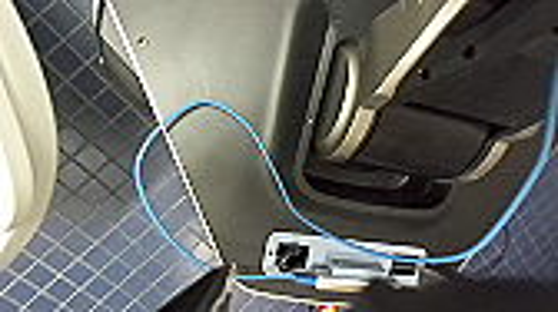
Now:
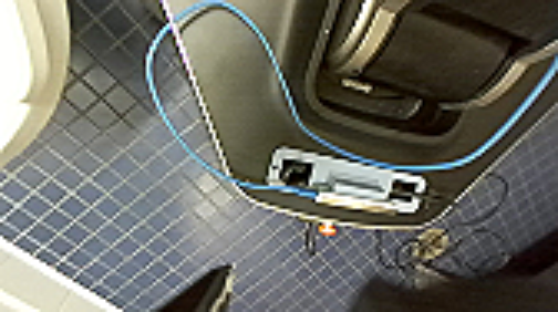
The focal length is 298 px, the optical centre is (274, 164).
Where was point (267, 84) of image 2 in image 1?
[257, 171]
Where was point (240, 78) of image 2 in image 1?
[230, 167]
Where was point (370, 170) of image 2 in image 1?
[368, 247]
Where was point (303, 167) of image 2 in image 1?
[300, 250]
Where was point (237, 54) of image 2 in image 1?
[226, 146]
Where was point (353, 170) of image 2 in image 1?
[351, 251]
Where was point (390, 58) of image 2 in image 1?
[376, 144]
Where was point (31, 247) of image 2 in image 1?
out of view
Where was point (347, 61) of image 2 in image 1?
[333, 151]
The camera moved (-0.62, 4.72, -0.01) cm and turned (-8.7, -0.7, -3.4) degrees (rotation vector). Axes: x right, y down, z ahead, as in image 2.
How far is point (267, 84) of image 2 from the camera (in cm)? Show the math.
In image 1: (257, 171)
Lens distortion: small
Corrected for the turn = (257, 171) rotated by (8.7, 0.7, 3.4) degrees = (261, 125)
Shift in y = 125 - 84 = 41 px
Pixels from centre = 125 - 164 = -39 px
Depth = (focal length * move down - pixels from centre * move ahead) / shift = (298 * 4.72 - (-39) * (-0.01)) / 41 = (1406.56 - 0.39) / 41 = 1406.17 / 41 = 34.3 cm
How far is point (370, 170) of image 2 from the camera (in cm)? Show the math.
In image 1: (368, 247)
Lens distortion: small
Corrected for the turn = (368, 247) rotated by (8.7, 0.7, 3.4) degrees = (365, 205)
Shift in y = 205 - 170 = 35 px
Pixels from centre = 205 - 164 = 41 px
Depth = (focal length * move down - pixels from centre * move ahead) / shift = (298 * 4.72 - 41 * (-0.01)) / 35 = (1406.56 - (-0.41)) / 35 = 1406.97 / 35 = 40.2 cm
